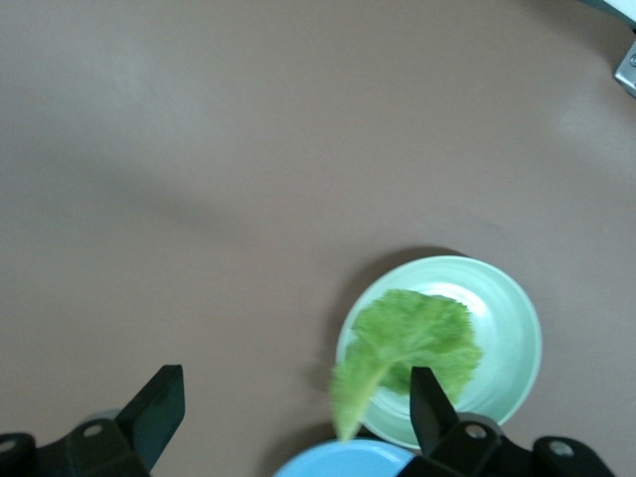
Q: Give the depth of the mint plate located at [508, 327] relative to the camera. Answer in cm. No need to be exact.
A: I'd say 38 cm.
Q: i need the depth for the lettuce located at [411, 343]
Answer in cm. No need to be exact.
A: I'd say 37 cm.
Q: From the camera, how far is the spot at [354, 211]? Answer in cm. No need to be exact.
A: It's 37 cm away.
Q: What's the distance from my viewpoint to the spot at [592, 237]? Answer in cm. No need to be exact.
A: 39 cm from the camera.
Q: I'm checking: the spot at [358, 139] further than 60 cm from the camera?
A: no
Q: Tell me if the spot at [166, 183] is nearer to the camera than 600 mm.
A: yes
